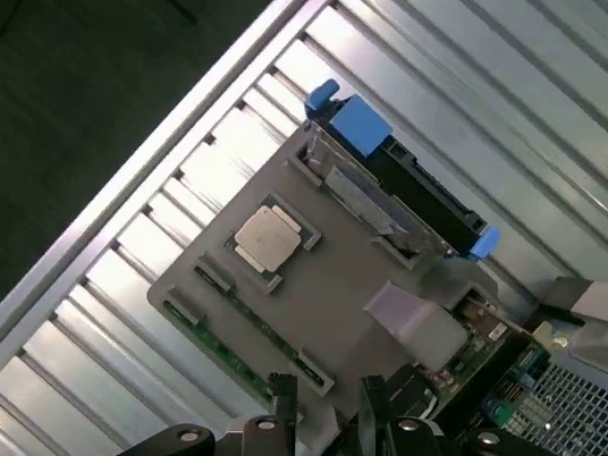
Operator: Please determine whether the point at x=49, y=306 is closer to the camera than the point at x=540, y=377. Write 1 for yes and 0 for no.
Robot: 0
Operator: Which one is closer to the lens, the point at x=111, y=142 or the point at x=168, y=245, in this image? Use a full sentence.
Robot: In this photo, of the point at x=111, y=142 and the point at x=168, y=245, the one closer to the camera is the point at x=168, y=245.
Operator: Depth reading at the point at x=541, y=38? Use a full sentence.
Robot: The estimated depth of the point at x=541, y=38 from the camera is 38.5 centimetres.
